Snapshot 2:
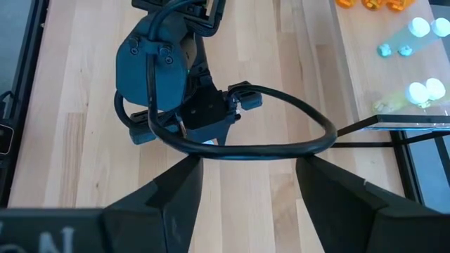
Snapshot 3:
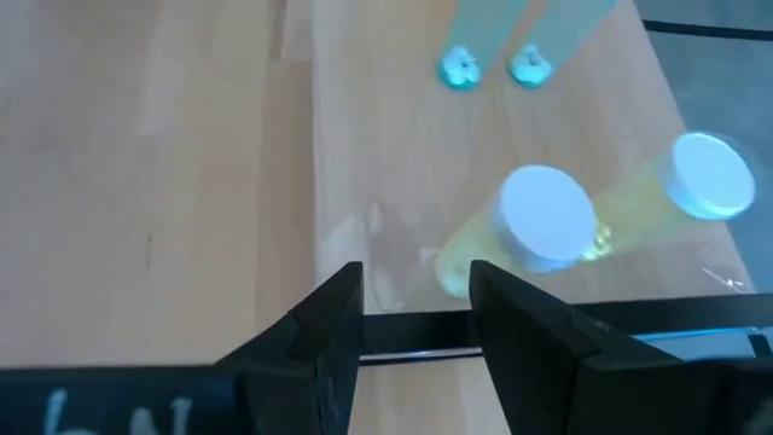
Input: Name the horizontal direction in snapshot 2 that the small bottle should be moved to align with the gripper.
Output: Left.
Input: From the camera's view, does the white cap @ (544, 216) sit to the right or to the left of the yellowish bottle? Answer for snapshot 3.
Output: Left.
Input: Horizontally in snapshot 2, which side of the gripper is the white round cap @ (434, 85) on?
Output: Right.
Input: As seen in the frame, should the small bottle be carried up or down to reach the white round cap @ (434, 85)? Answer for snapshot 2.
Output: Down.
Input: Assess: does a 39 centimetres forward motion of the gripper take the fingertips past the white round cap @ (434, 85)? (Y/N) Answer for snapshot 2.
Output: Y.
